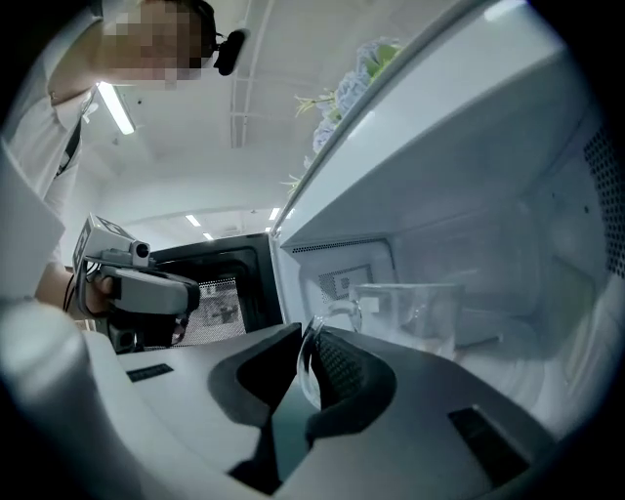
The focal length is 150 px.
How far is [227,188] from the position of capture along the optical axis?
227.1 cm

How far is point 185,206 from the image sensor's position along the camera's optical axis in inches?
77.44

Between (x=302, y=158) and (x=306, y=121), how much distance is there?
769 mm

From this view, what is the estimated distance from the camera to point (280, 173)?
2691 millimetres

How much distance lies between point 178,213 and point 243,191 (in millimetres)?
1191

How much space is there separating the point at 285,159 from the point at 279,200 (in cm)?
91.7

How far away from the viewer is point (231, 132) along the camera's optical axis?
6.458 feet

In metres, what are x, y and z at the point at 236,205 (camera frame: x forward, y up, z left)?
(2.333, 0.747, 1.266)

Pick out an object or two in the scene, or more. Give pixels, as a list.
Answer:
- clear glass cup (422, 311)

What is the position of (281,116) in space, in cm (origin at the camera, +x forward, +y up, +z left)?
(204.9, 232.3, 50.2)

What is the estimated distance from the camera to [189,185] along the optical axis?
200.2 centimetres

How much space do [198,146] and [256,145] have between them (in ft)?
3.718

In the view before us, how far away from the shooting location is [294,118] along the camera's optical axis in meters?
2.140

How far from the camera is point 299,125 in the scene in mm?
2306

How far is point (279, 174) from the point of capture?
8.796ft
